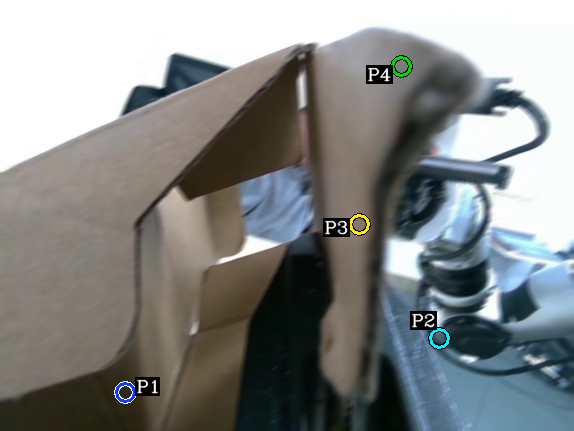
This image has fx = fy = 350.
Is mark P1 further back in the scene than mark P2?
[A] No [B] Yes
A
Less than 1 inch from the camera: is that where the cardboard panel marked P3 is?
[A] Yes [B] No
B
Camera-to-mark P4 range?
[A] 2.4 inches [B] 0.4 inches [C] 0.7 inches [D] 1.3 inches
A
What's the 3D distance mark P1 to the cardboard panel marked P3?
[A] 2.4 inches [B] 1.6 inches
A
